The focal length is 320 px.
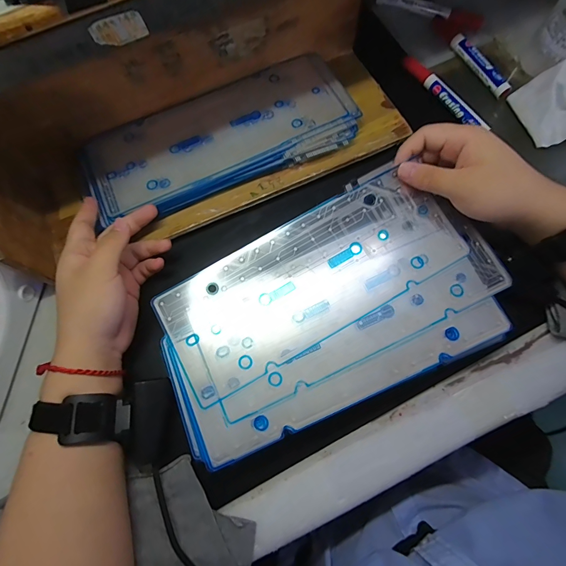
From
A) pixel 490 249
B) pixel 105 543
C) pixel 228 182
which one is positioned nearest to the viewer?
pixel 105 543

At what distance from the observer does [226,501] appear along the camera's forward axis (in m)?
0.292

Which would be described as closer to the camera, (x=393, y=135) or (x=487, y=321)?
(x=487, y=321)

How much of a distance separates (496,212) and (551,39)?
26.6 cm

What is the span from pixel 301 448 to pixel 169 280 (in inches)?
8.57

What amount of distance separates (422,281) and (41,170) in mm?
434

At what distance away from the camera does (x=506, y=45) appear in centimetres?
42.8

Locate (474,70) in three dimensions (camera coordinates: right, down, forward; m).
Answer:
(0.243, -0.270, 0.410)

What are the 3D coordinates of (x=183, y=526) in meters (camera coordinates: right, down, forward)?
(-0.088, 0.215, 0.285)

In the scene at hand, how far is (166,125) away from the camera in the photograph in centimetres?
37.3

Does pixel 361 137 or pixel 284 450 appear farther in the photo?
pixel 361 137

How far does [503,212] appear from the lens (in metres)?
0.281

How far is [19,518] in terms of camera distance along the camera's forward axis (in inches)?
9.06

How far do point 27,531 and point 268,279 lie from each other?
10.02 inches

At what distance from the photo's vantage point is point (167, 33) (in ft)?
1.036

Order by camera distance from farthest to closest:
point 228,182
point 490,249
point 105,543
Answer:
1. point 228,182
2. point 490,249
3. point 105,543

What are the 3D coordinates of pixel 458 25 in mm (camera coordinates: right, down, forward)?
(231, -341, 428)

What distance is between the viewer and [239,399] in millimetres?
276

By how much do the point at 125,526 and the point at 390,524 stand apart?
10.66 inches

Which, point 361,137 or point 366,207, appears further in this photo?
point 361,137

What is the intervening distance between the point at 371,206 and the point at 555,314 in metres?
0.213

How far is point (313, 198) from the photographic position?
36.6 centimetres

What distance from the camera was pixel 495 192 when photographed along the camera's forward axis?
277 mm
